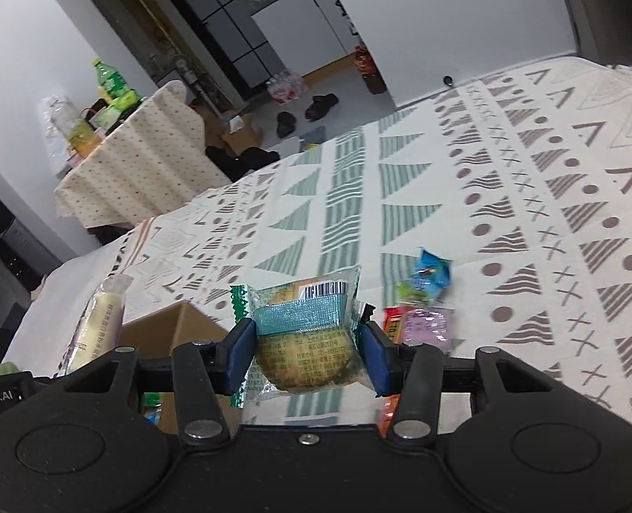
Between the spot at pixel (130, 290) and the spot at pixel (595, 300), which is nearer the lens? the spot at pixel (595, 300)
Length of the straight line joining the spot at pixel (272, 140) and the spot at pixel (595, 300)? ~210.1cm
Which is at less depth: the spot at pixel (116, 15) or the spot at pixel (29, 211)? the spot at pixel (29, 211)
Quick check: how far is the spot at pixel (29, 211) from the spot at pixel (150, 155)? ~111.7cm
